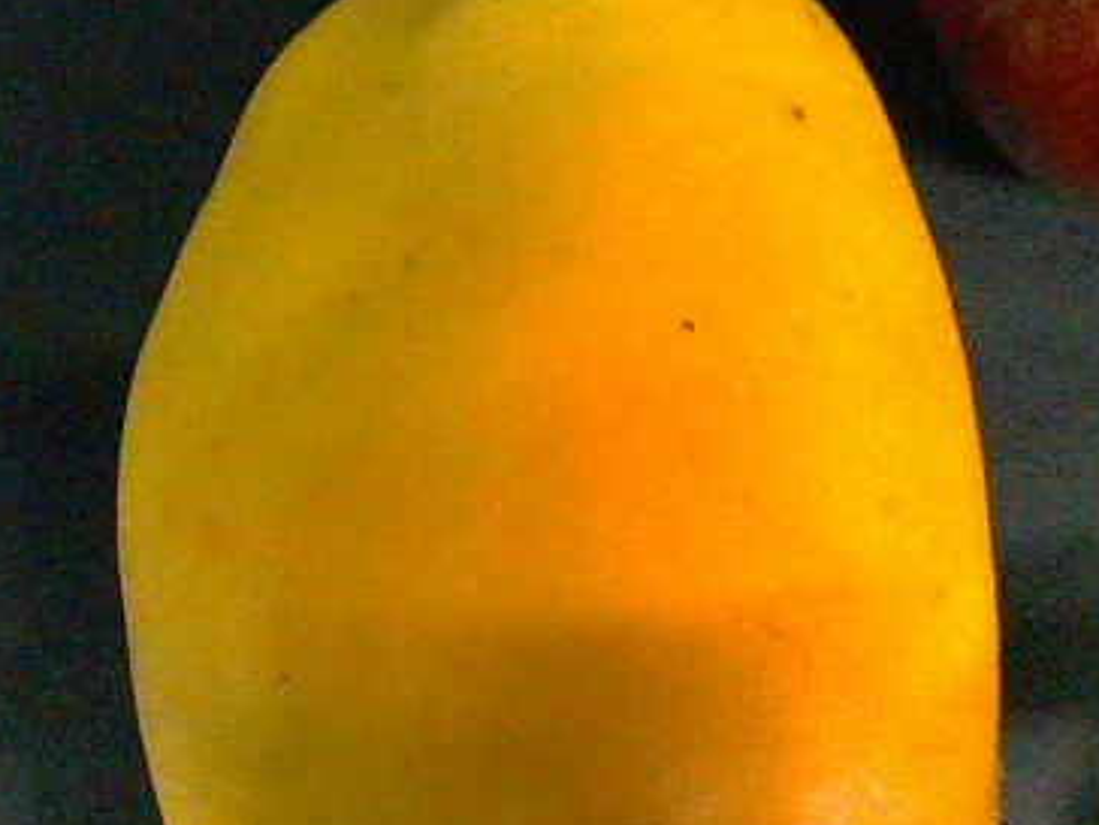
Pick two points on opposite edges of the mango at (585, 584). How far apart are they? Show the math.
Physical span ≈ 5.5 cm
Edge pixels: (126, 595), (992, 576)
Apparent span = √((992 − 126)² + (595 − 576)²) = 866 px
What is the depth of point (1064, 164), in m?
0.101
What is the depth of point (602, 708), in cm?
6.7
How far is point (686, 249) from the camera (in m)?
0.068
